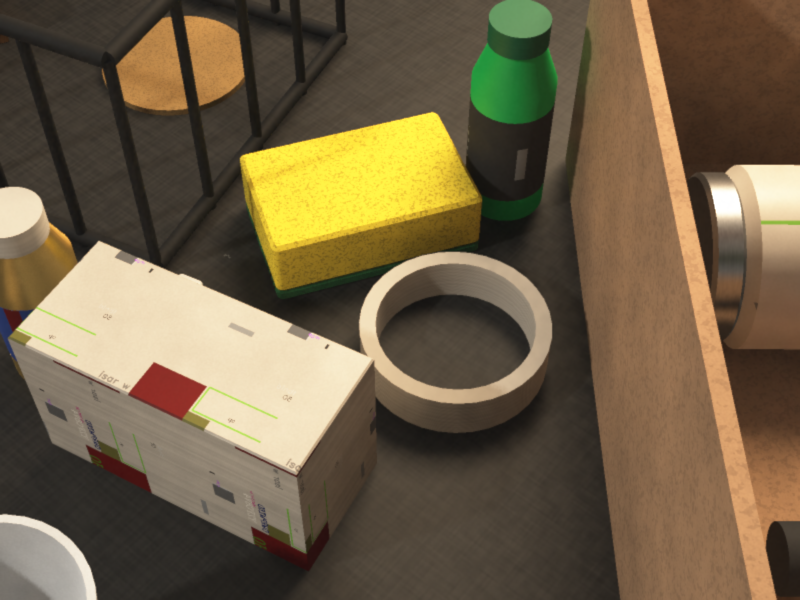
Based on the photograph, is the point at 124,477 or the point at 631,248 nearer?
the point at 631,248

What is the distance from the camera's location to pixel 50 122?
54.5cm

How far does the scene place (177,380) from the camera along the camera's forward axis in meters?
0.458

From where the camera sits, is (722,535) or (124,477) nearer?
(722,535)

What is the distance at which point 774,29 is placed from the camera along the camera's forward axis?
1.893ft

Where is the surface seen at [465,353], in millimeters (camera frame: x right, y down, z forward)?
(32, 26, 568)

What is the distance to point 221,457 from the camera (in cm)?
45.3

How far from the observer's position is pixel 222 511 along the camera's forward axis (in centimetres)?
49.2

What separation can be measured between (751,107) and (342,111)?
230mm

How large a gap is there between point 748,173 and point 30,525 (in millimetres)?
339

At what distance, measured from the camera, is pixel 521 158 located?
590mm

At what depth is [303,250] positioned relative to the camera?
0.566m

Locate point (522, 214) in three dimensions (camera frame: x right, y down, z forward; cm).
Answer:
(6.6, -4.6, 62.4)

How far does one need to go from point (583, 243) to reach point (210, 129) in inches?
9.03

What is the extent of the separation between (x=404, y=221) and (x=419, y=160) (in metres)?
0.042

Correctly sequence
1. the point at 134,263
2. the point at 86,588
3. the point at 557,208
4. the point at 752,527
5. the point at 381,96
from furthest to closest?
the point at 381,96
the point at 557,208
the point at 134,263
the point at 86,588
the point at 752,527

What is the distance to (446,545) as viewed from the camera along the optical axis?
50.2 centimetres

